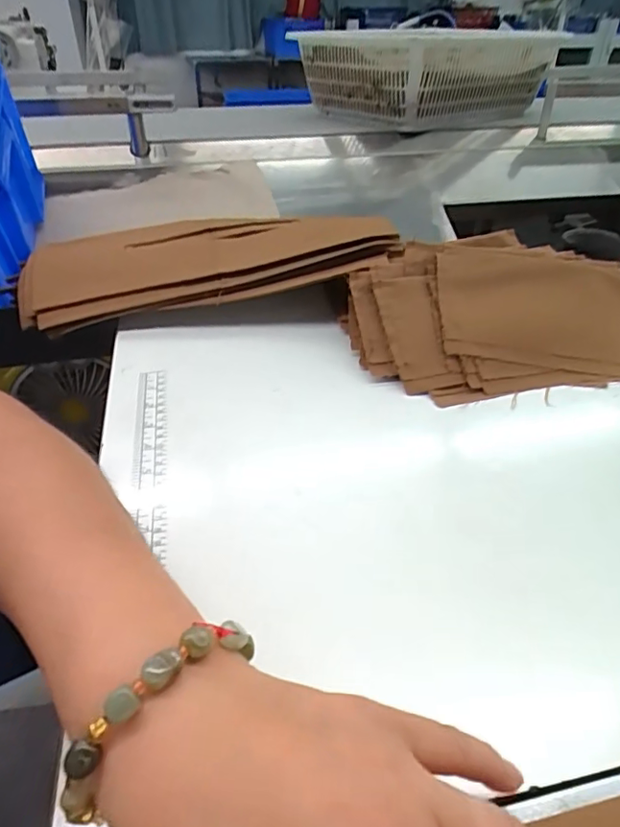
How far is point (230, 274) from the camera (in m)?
0.523
